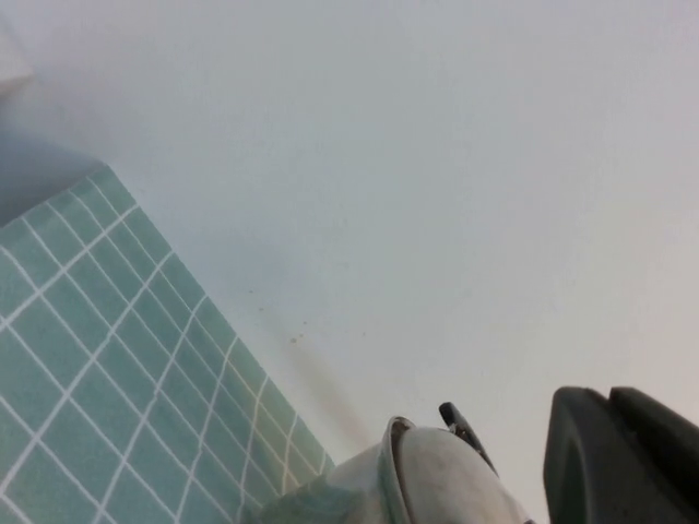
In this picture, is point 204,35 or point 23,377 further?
point 204,35

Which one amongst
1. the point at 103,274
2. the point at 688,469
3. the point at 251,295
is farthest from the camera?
the point at 251,295

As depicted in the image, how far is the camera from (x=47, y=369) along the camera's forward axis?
1.124ft

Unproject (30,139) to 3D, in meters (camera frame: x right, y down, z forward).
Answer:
(-0.248, -0.103, 0.523)

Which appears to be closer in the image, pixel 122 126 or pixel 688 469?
pixel 688 469

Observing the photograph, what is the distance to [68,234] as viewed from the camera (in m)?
0.43

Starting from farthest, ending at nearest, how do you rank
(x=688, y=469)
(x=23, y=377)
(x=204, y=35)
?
(x=204, y=35) → (x=23, y=377) → (x=688, y=469)

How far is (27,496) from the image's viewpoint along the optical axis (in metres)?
0.29

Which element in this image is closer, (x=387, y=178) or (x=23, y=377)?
(x=23, y=377)

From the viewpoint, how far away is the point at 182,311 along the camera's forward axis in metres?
0.52

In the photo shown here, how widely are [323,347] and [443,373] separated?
0.11 metres

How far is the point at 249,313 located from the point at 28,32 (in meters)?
0.28

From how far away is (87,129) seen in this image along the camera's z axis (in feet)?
1.72

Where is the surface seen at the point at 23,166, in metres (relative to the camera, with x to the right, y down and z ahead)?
(-0.257, -0.083, 0.530)

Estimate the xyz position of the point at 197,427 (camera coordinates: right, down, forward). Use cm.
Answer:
(-10.1, 10.7, 44.9)

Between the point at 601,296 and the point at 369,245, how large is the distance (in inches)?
8.22

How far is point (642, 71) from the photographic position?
1.689 feet

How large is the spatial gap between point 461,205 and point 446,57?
0.12 m

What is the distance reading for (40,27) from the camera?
0.50m

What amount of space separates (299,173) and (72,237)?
0.19m

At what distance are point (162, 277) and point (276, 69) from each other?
18.6 centimetres

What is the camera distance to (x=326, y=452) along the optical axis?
63.9cm

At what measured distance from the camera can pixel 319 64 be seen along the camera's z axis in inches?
20.14
